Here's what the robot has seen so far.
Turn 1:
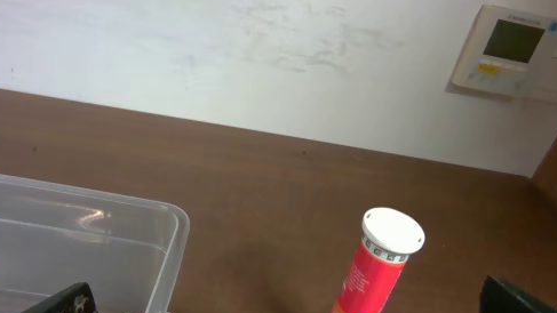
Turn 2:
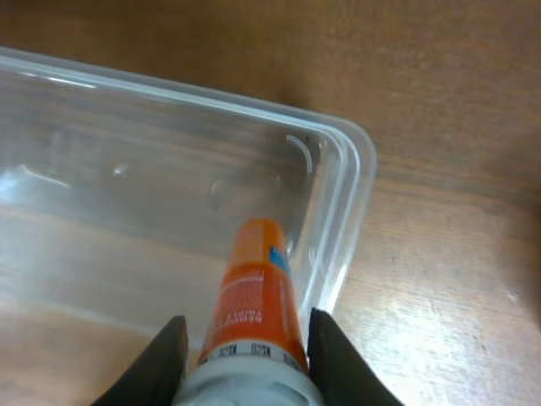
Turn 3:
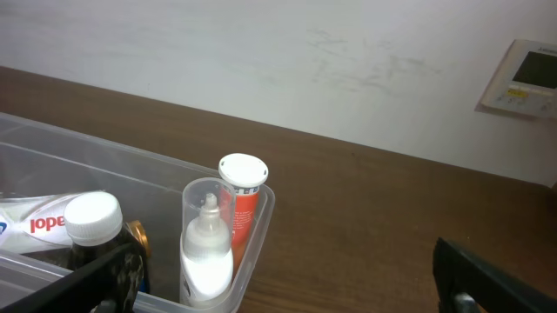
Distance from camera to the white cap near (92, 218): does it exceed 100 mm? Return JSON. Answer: {"answer": true}
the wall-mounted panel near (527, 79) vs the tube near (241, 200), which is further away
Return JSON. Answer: {"answer": "wall-mounted panel"}
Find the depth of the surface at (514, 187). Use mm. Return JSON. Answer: {"answer_mm": 591}
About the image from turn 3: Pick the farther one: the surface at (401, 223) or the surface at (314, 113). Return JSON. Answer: {"answer": "surface at (314, 113)"}
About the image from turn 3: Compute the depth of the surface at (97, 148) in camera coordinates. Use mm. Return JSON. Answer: {"answer_mm": 263}
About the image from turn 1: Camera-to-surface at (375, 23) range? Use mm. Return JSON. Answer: {"answer_mm": 571}
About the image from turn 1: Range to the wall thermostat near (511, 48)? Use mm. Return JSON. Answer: {"answer_mm": 604}
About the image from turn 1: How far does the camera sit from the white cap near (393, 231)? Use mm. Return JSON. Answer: {"answer_mm": 196}
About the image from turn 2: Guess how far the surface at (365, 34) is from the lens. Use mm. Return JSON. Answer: {"answer_mm": 250}
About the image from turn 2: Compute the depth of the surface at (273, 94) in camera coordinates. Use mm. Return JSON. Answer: {"answer_mm": 260}
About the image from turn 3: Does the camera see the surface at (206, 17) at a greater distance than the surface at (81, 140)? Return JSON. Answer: {"answer": true}
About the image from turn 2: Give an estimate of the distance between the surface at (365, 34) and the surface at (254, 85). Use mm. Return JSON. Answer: {"answer_mm": 81}
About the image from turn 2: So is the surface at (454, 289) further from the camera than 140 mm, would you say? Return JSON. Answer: {"answer": true}
